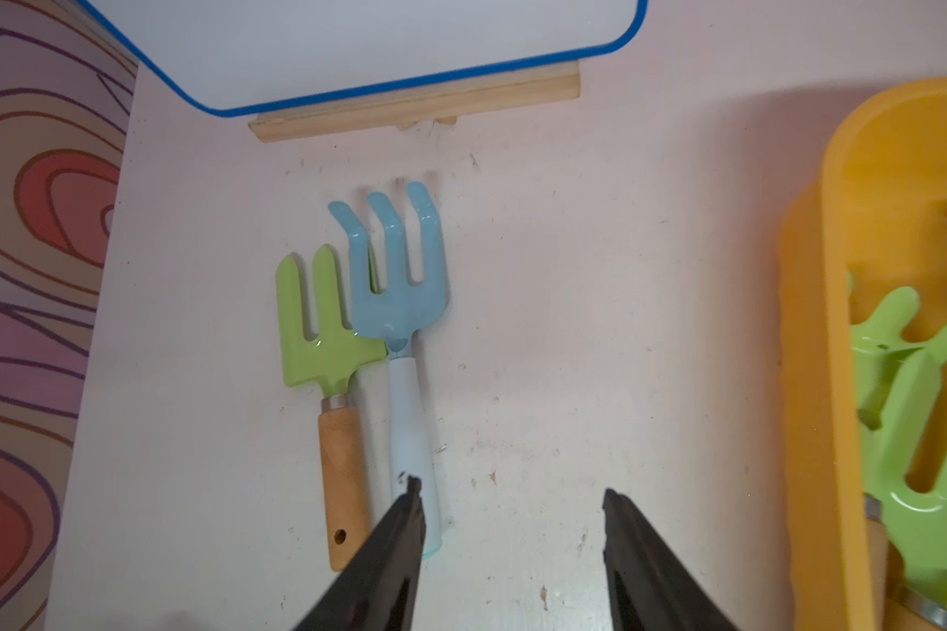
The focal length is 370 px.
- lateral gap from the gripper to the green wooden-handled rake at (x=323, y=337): left by 4.8 inches
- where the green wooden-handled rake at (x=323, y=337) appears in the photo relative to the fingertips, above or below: above
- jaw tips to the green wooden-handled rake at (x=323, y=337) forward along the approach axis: 5.8 inches
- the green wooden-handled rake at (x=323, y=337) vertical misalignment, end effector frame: down by 1.5 inches
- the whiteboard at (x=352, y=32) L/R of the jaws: left
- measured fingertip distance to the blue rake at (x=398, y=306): 6.7 inches
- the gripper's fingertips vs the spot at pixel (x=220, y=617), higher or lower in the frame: higher
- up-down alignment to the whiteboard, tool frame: up by 4.9 inches
